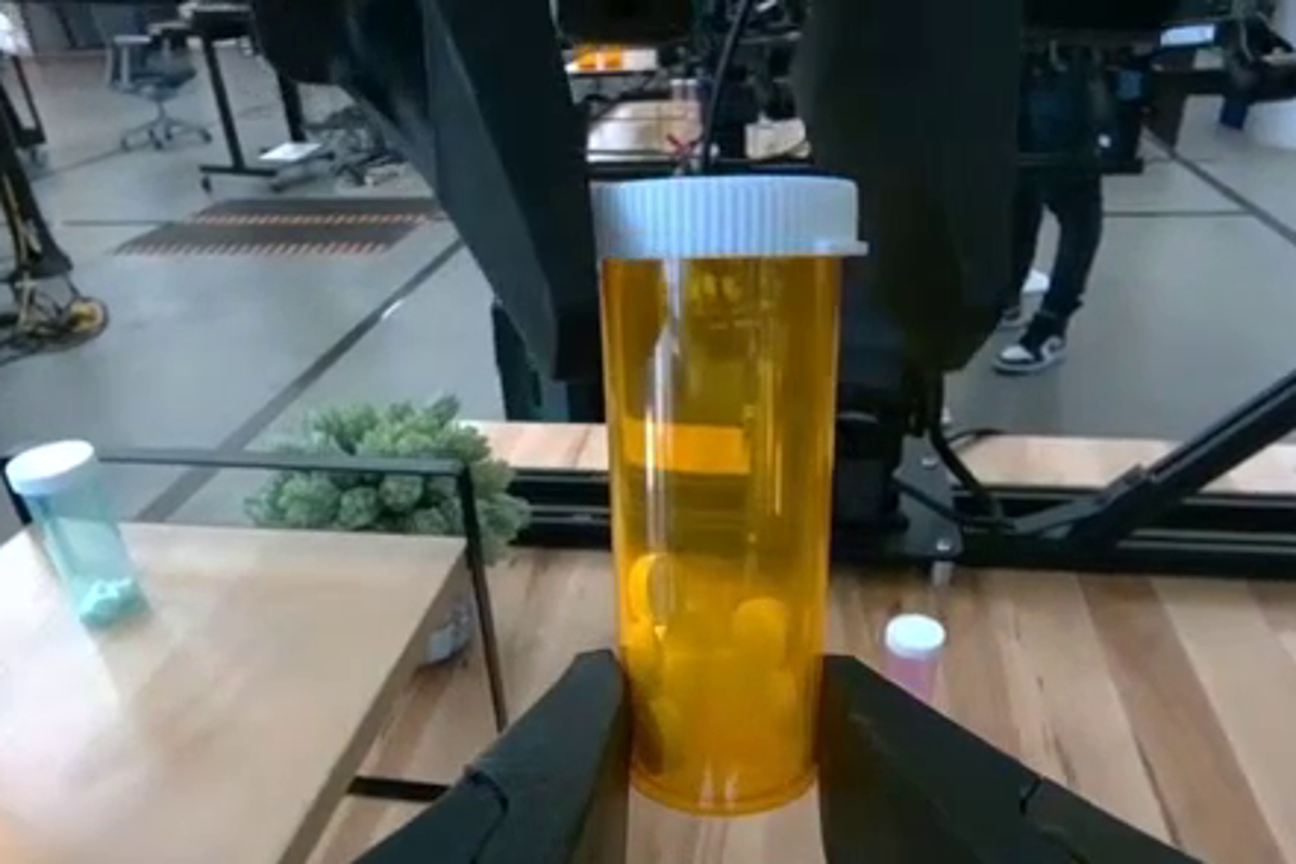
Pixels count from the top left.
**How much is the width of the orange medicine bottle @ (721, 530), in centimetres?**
Maybe 2.2 cm.

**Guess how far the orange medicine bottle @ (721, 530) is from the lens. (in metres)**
Looks like 0.091 m.

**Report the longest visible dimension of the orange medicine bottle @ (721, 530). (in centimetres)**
It measures roughly 6.1 cm.

